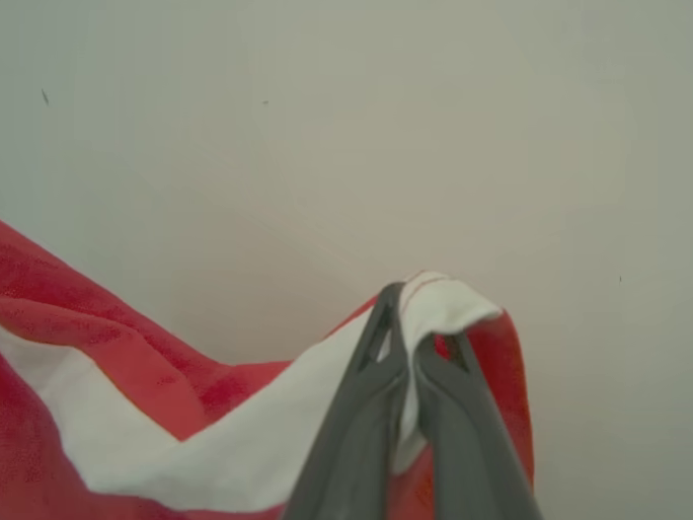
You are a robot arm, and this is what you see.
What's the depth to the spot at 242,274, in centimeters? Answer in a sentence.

The distance from the camera to the spot at 242,274 is 34.4 cm.

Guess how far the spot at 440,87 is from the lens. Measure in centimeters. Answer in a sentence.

Measured from the camera, the spot at 440,87 is 24.4 cm away.

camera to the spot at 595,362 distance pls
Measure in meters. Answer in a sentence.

Seen from the camera, the spot at 595,362 lies at a depth of 0.243 m.

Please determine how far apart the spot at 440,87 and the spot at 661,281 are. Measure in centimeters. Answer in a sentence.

In the real scene, the spot at 440,87 and the spot at 661,281 are separated by 14.3 cm, point to point.

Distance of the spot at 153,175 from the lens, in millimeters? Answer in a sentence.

The spot at 153,175 is at a depth of 356 mm.

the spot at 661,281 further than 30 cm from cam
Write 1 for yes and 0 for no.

0

